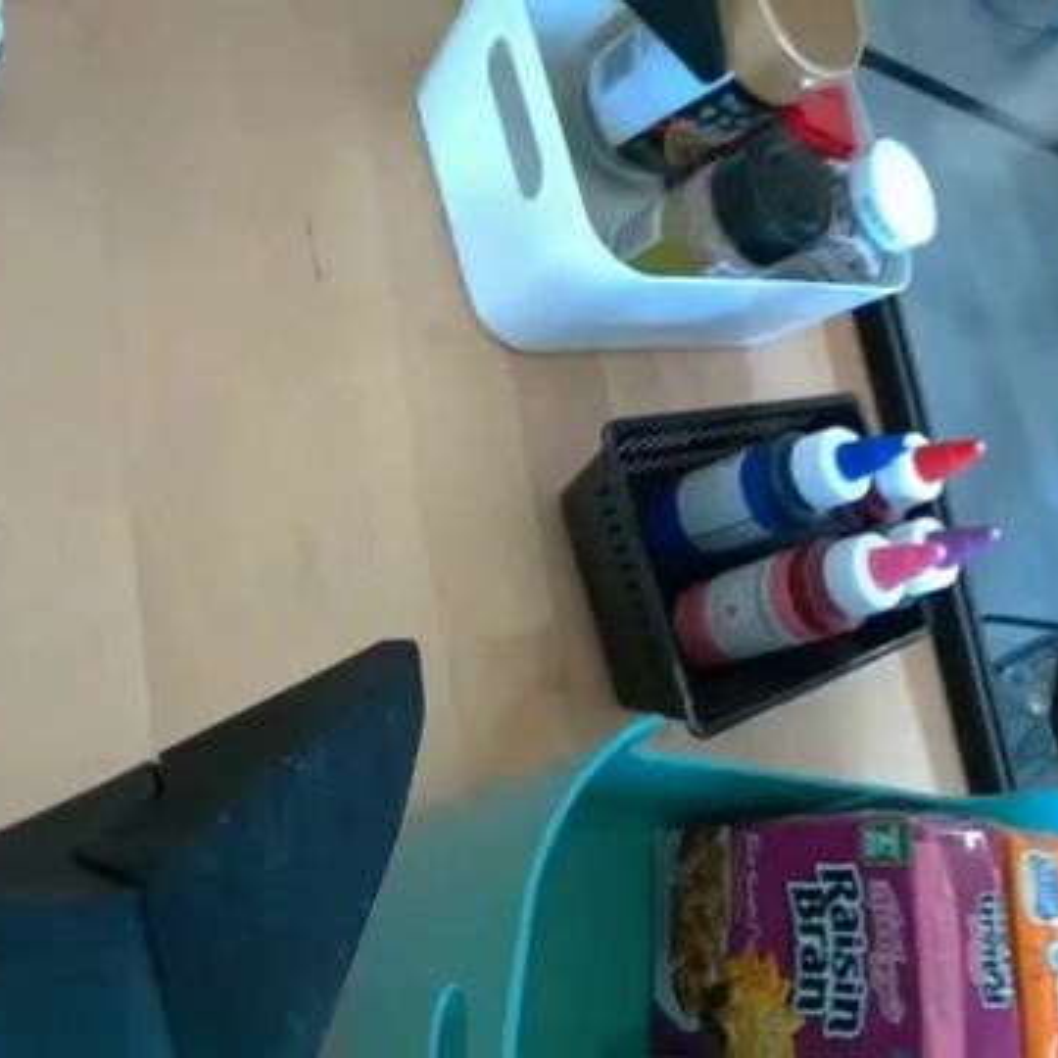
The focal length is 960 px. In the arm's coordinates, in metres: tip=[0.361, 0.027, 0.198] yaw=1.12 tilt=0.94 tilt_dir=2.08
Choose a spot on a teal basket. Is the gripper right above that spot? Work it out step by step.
Teal basket: pixel (504, 953)
Going straight down, the gripper lands at: (218, 802)
Error right in the image ≈ 0.031 m
Error up in the image ≈ -0.034 m
Image right, in the arm's axes = (cos(yaw), sin(yaw)) = (cos(1.12), sin(1.12)) = (0.436, 0.900)
Image up, in the arm's axes = (-sin(yaw), cos(yaw)) = (-0.900, 0.436)
Move = error right × image right + error up × image up = 0.031 × (0.436, 0.900) + (-0.034) × (-0.900, 0.436) = (0.044, 0.013) m
Target = tip + move = (0.361, 0.027) + (0.044, 0.013) = (0.405, 0.040) m
Distance to move = √(0.044² + 0.013²) = 0.046 m
Lined up (within 0.02 m)? 0.046 ≥ 0.02, so no
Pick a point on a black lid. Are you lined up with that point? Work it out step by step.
Black lid: pixel (771, 180)
Going straight down, the gripper lands at: (218, 802)
Error right in the image ≈ 0.119 m
Error up in the image ≈ 0.208 m
Image right, in the arm's axes = (cos(yaw), sin(yaw)) = (cos(1.12), sin(1.12)) = (0.436, 0.900)
Image up, in the arm's axes = (-sin(yaw), cos(yaw)) = (-0.900, 0.436)
Move = error right × image right + error up × image up = 0.119 × (0.436, 0.900) + 0.208 × (-0.900, 0.436) = (-0.135, 0.198) m
Target = tip + move = (0.361, 0.027) + (-0.135, 0.198) = (0.226, 0.225) m
Distance to move = √((-0.135)² + 0.198²) = 0.240 m
Lined up (within 0.02 m)? 0.240 ≥ 0.02, so no
